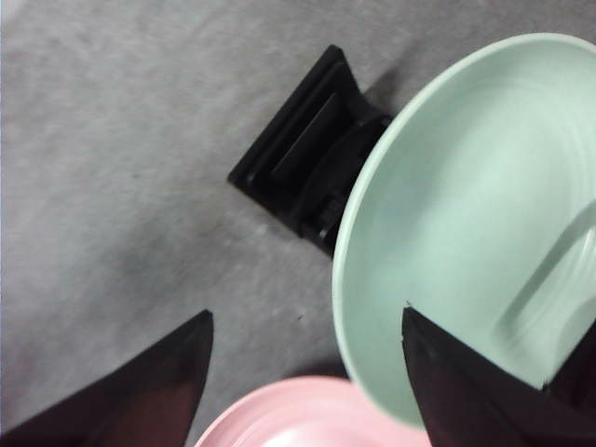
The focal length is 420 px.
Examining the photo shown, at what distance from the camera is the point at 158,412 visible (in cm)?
8.8

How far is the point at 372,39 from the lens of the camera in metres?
0.362

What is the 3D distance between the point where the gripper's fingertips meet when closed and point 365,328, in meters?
0.077

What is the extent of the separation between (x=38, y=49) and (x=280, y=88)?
1.069ft

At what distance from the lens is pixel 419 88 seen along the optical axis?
338mm

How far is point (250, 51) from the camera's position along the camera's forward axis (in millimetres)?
397

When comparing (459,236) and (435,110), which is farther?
(459,236)

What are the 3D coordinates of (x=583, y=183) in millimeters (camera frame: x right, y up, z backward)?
(149, 21, -226)

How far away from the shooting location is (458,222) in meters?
0.210

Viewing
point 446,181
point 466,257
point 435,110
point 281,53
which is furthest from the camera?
point 281,53

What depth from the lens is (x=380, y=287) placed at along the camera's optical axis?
19.6 cm

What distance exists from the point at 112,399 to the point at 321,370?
0.244 metres

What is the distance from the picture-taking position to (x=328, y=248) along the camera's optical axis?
30.4 cm

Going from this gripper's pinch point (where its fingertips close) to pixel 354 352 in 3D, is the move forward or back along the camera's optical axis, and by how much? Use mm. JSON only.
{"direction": "forward", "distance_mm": 62}

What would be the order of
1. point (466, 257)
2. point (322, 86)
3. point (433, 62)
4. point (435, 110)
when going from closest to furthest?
point (435, 110) < point (466, 257) < point (322, 86) < point (433, 62)

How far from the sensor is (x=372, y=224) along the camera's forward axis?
17.6cm

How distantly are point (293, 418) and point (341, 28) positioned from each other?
32.2 cm

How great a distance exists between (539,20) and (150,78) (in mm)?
352

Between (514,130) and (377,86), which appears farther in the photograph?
(377,86)

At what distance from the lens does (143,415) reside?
0.082 meters

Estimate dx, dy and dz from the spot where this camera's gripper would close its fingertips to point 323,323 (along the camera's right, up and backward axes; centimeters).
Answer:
(1.3, -4.6, -18.9)

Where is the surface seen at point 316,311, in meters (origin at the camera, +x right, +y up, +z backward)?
(0.008, -0.067, -0.316)

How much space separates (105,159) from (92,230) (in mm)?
72

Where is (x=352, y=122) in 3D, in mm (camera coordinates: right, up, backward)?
(35, 75, -317)

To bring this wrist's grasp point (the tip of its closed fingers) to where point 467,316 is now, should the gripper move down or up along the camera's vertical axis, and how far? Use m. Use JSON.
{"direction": "down", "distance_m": 0.022}

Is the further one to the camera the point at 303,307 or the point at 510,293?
the point at 303,307

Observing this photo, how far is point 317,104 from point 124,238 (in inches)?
8.75
